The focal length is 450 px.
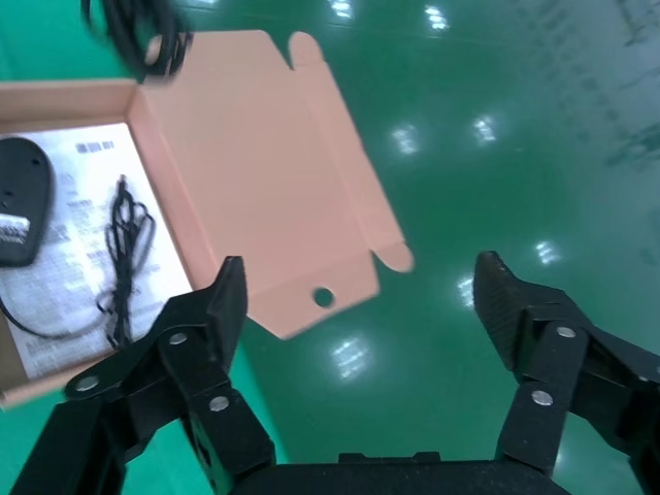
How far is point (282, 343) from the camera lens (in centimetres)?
43.5

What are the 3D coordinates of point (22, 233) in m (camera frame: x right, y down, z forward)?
(-0.237, -0.011, 0.346)

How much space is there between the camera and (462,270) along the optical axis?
591mm

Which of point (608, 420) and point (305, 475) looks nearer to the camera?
point (305, 475)

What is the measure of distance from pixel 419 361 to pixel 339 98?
0.331 m

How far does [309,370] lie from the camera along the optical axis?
0.442 meters

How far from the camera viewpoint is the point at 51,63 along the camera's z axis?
417 millimetres

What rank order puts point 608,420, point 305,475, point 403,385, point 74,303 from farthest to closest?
point 403,385 → point 74,303 → point 608,420 → point 305,475

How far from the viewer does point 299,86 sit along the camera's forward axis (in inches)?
20.48

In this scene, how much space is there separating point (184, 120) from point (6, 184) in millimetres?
154

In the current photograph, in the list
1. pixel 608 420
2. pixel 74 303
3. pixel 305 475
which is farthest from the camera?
pixel 74 303

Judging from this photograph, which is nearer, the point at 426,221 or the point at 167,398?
the point at 167,398

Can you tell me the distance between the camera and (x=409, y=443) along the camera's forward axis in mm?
480

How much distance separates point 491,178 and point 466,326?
0.814 ft

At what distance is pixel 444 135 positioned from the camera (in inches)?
26.09

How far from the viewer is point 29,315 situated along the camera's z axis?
34.3 cm

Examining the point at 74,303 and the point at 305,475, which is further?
the point at 74,303

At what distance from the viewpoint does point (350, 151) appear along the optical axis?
1.760ft

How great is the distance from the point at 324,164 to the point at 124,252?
0.228m

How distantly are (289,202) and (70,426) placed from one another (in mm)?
388

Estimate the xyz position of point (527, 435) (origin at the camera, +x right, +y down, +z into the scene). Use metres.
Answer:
(0.035, 0.033, 0.078)

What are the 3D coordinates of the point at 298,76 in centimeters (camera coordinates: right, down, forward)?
(-3.7, -19.9, 52.5)

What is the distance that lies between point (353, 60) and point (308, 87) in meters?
0.113
